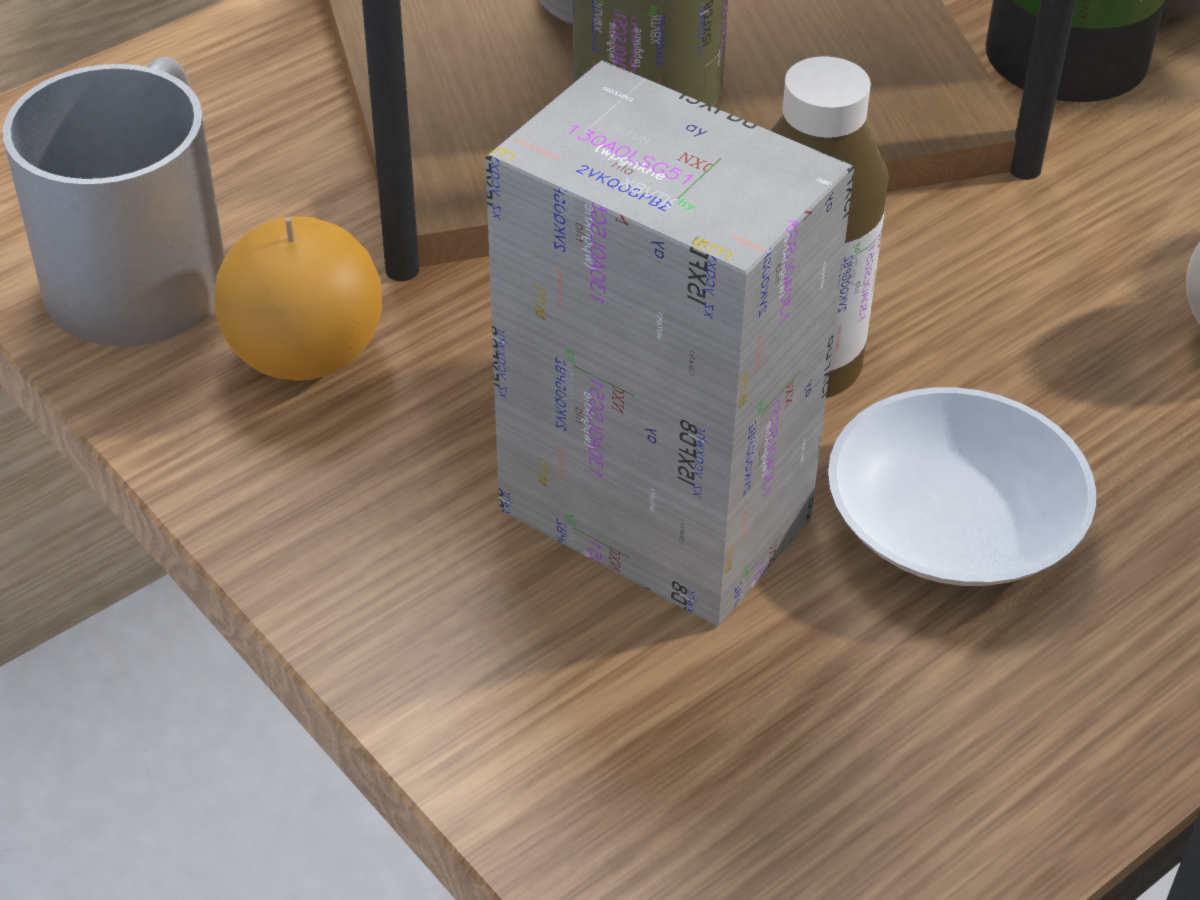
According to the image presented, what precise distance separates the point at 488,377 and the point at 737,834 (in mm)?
229

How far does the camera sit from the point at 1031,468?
0.773 meters

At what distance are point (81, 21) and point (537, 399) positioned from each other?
2.544 ft

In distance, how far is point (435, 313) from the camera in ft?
2.760

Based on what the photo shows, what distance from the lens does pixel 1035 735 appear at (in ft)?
2.290

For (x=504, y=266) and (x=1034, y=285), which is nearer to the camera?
(x=504, y=266)

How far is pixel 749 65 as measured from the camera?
3.059 ft

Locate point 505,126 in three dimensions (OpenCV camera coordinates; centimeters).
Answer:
(-4.1, -14.1, 90.0)

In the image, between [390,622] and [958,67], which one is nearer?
[390,622]

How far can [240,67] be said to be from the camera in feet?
3.139

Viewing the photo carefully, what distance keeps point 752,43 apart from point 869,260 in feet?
0.696

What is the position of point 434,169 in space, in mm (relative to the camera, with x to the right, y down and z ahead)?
(-70, -119, 879)

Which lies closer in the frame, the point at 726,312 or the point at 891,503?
the point at 726,312

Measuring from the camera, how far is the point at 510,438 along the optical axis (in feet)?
2.407

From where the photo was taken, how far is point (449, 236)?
2.799 ft

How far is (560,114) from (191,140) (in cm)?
18.8

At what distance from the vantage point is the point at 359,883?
1538 millimetres
